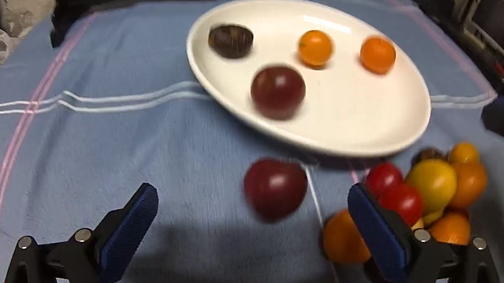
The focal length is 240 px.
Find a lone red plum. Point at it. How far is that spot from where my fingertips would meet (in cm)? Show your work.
Where the fingertips would meet: pixel (252, 182), depth: about 13.1 cm
Lone red plum: pixel (275, 189), depth: about 12.4 cm
Ahead = object depth - fingertip depth = 12.4 - 13.1 = -0.7 cm
Right of the fingertips: about 1.3 cm
Down from the fingertips: about 0.2 cm
Total distance = sqrt(ahead^2 + right^2 + down^2) = sqrt((-0.7)^2 + 1.3^2 + 0.2^2) = 1.5 cm
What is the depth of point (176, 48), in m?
0.258
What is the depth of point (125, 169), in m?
0.153
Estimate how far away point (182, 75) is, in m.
0.223
